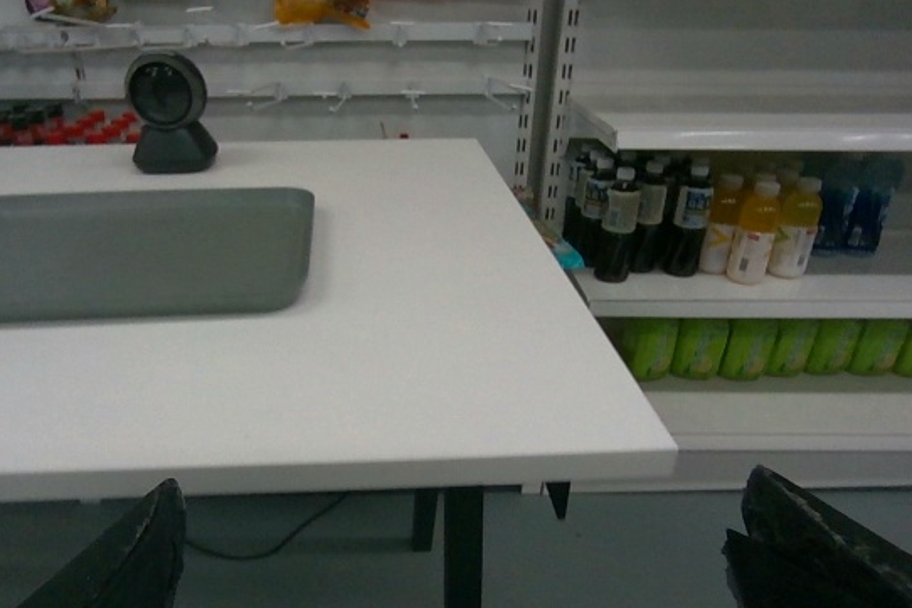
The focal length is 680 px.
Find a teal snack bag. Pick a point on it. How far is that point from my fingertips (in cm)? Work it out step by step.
Where the fingertips would meet: pixel (455, 495), depth ≈ 10.1 cm
Teal snack bag: pixel (751, 337), depth ≈ 140.3 cm
Ahead = object depth − fingertip depth = 140.3 − 10.1 = 130.2 cm
Right of the fingertips ≈ 73.6 cm
Down from the fingertips ≈ -3.3 cm
Distance = √(ahead² + right² + down²) = √(130.2² + 73.6² + (-3.3)²) = 149.6 cm
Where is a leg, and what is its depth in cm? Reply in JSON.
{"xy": [456, 578], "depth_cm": 67.5}
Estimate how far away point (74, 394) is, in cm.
41.5
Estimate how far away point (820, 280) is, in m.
1.295
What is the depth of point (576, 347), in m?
0.464
